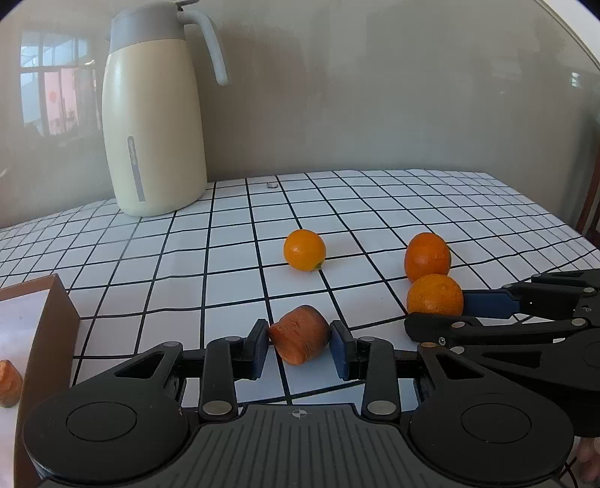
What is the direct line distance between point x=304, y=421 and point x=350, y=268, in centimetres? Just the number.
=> 18.4
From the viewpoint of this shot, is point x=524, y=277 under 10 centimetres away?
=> No.
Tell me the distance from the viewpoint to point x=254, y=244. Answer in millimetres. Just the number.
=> 263
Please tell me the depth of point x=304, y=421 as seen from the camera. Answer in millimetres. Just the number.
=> 57
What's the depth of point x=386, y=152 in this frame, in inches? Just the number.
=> 18.2
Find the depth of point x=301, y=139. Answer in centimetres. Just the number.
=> 42.0
